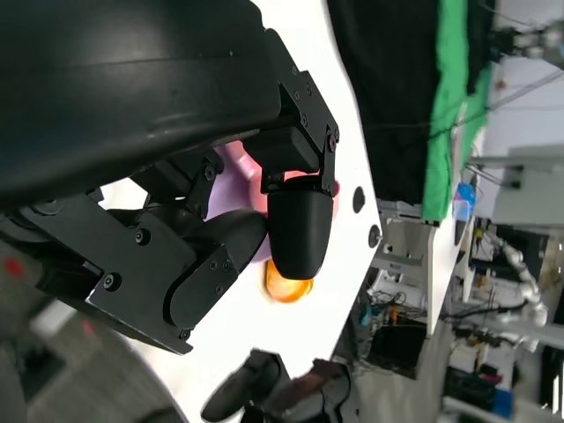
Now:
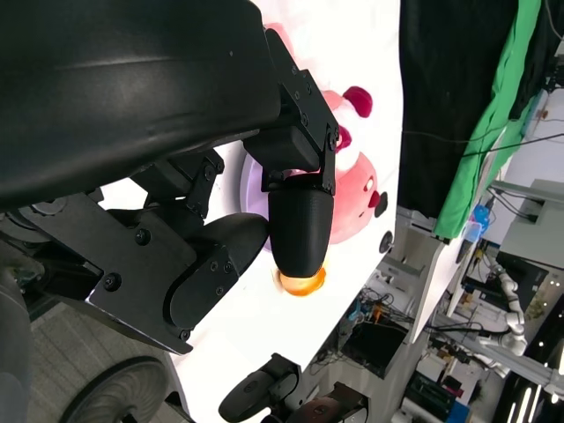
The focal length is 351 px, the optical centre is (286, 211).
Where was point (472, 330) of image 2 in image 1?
[490, 309]
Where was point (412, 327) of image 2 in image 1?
[428, 319]
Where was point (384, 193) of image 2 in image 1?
[359, 188]
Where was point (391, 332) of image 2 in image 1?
[413, 331]
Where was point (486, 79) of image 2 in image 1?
[431, 61]
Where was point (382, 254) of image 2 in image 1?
[373, 248]
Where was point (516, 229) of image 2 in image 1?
[504, 199]
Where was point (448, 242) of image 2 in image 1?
[438, 225]
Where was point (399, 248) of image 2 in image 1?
[400, 244]
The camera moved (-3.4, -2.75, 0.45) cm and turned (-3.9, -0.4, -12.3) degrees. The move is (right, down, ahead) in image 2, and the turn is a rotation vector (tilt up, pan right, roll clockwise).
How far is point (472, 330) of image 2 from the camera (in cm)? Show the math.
Match in image 1: (490, 309)
Lens distortion: small
Corrected for the turn = (490, 309) rotated by (3.9, 0.4, 12.3) degrees = (466, 325)
Disparity in x = 466 - 472 = -6 px, too small to triangulate
Depth ~ 227.8 cm
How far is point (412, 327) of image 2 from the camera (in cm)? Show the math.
Match in image 1: (428, 319)
Lens distortion: small
Corrected for the turn = (428, 319) rotated by (3.9, 0.4, 12.3) degrees = (405, 321)
Disparity in x = 405 - 412 = -7 px, too small to triangulate
Depth ~ 148.9 cm
